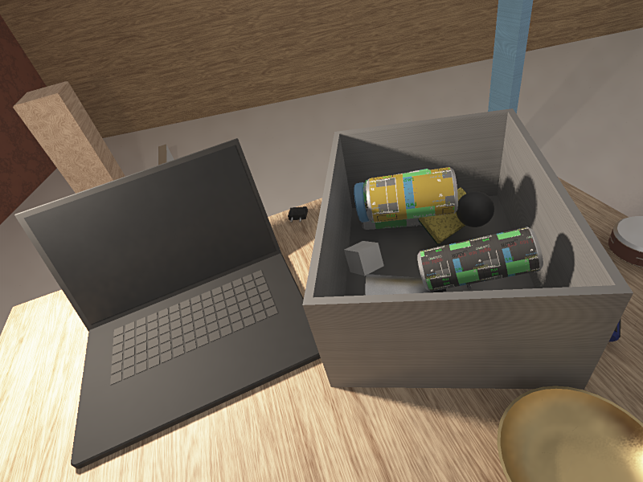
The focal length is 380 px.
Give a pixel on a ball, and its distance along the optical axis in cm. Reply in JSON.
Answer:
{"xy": [475, 209], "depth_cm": 57.6}

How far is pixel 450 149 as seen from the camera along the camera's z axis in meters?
0.680

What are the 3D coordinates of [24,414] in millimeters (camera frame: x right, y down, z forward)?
(-438, 257, 562)

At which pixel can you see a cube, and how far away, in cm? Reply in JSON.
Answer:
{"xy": [364, 258], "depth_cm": 53.9}

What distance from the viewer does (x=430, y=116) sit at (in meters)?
2.709

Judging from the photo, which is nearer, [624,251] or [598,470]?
[598,470]

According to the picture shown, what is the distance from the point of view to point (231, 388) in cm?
51.7

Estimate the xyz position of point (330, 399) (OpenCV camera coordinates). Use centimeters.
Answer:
(1.2, 20.5, 49.1)

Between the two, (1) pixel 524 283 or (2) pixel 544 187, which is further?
(1) pixel 524 283

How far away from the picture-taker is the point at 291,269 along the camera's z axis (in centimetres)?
68.9

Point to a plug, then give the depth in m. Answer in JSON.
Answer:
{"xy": [297, 214], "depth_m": 0.792}

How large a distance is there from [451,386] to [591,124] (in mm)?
2417

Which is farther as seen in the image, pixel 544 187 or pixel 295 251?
pixel 295 251

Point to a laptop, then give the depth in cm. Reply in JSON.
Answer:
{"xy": [171, 295], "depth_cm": 67.5}

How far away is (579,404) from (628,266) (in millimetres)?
264

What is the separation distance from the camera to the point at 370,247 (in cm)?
54.3

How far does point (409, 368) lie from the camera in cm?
45.3

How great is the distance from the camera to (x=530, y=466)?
0.392 m

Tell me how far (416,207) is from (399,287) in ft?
0.377

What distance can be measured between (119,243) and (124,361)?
0.188 m

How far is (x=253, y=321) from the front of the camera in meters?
0.596
